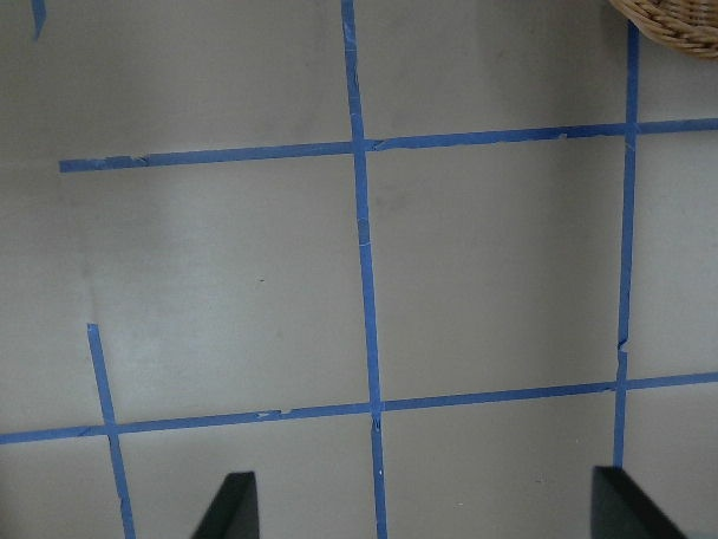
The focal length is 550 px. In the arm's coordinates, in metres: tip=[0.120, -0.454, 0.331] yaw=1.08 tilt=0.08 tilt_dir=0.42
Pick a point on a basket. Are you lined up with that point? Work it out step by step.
Basket: pixel (715, 30)
Where the gripper would land: (372, 293)
Gap right in the image ≈ 0.265 m
Gap up in the image ≈ 0.205 m
Image right, in the arm's axes = (cos(yaw), sin(yaw)) = (cos(1.08), sin(1.08)) = (0.471, 0.882)
Image up, in the arm's axes = (-sin(yaw), cos(yaw)) = (-0.882, 0.471)
Move = gap right × image right + gap up × image up = 0.265 × (0.471, 0.882) + 0.205 × (-0.882, 0.471) = (-0.056, 0.330) m
Goal = tip + move = (0.120, -0.454) + (-0.056, 0.330) = (0.064, -0.124) m
Length of the move = √((-0.056)² + 0.330²) = 0.335 m
Lined up (within 0.02 m)? 0.335 ≥ 0.02, so no
